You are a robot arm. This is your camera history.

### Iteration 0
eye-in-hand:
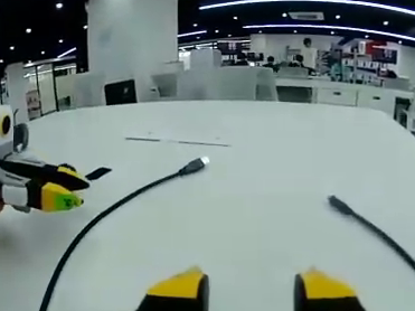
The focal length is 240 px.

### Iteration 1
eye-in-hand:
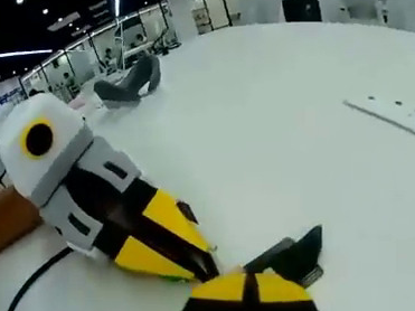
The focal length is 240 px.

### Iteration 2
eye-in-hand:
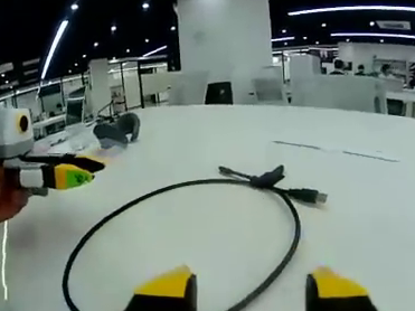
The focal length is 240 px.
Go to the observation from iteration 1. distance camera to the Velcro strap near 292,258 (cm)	12
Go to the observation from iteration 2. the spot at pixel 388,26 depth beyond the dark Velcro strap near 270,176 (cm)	352
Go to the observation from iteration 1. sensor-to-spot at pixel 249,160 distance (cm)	22
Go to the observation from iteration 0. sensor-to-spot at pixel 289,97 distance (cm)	261
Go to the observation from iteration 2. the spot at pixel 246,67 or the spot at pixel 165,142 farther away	spot at pixel 246,67
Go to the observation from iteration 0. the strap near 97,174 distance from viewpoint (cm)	40
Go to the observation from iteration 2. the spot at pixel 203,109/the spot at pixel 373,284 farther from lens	spot at pixel 203,109
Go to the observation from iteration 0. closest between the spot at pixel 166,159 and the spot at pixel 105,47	spot at pixel 166,159
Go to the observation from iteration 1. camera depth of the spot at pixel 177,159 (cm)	26
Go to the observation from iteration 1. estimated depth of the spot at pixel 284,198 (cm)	17
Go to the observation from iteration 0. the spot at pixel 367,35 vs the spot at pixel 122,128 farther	spot at pixel 367,35
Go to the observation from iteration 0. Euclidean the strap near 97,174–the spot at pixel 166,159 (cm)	13
